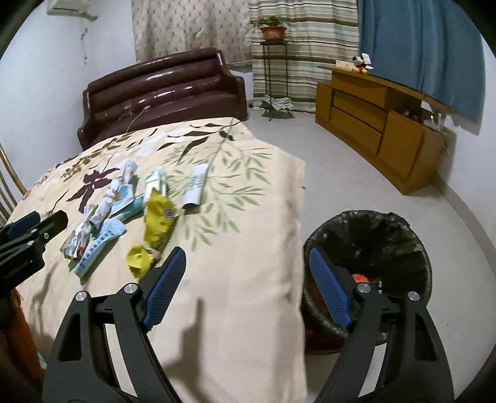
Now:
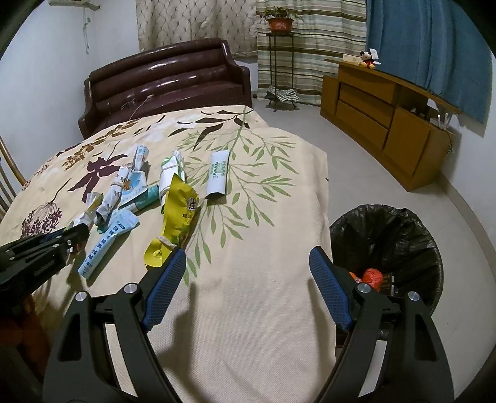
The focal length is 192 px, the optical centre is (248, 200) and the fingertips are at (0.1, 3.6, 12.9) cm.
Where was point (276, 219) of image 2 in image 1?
[243, 226]
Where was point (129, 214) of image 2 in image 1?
[118, 223]
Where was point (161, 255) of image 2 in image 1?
[141, 257]
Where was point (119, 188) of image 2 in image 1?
[110, 199]
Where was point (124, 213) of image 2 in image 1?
[113, 222]
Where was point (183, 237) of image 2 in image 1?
[161, 242]
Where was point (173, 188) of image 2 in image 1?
[152, 200]
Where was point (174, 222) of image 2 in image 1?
[152, 229]
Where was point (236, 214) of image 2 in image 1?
[208, 223]
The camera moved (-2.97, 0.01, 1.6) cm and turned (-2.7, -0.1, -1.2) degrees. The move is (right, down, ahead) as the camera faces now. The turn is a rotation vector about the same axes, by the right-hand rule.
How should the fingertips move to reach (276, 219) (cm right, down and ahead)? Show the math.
Match in image 1: (243, 226)
Lens distortion: small
With the camera's turn undone = (243, 226) rotated by (2.7, 0.1, 1.2) degrees = (243, 217)
Shift in x = 243 - 276 = -33 px
Pixels from centre = 243 - 248 = -5 px
Depth = (focal length * move right - pixels from centre * move ahead) / shift = (192 * (-2.97) - (-5) * 1.6) / (-33) = (-570.24 - (-8)) / (-33) = -562.24 / (-33) = 17.0 cm
Right of the camera = (x - centre x) * depth / focal length = (276 - 248) * 17.0 / 192 = 2.5 cm
Down from the camera = (y - centre y) * depth / focal length = (219 - 200) * 17.0 / 192 = 1.7 cm
From the fingertips = (right, down, depth) - fingertips = (2.5, 1.7, 17.0) - (0.1, 3.6, 12.9) = (2.4, -1.9, 4.1) cm
Would closing now pinch that exact spot? no
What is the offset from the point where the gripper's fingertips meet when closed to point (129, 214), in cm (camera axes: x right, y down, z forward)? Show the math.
Match in image 1: (118, 223)
Lens distortion: too large to triangulate
Estimated depth ≈ 17.0 cm
Right of the camera ≈ -12.2 cm
Down from the camera ≈ 1.5 cm
From the fingertips = (right, down, depth) - fingertips = (-12.2, 1.5, 17.0) - (0.1, 3.6, 12.9) = (-12.3, -2.1, 4.1) cm
Would closing now pinch that exact spot? no
